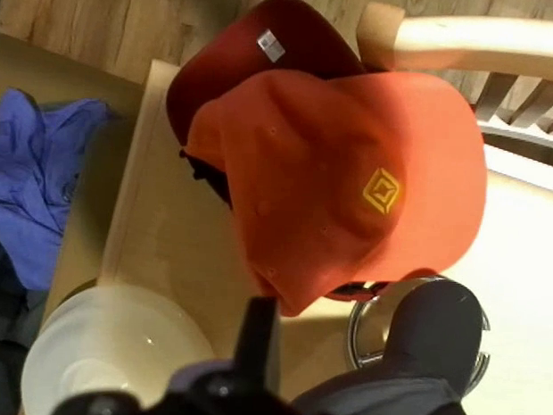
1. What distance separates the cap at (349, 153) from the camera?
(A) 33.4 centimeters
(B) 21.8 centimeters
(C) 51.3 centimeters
(C)
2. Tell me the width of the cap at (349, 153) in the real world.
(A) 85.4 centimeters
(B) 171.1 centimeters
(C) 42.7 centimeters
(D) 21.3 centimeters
(D)
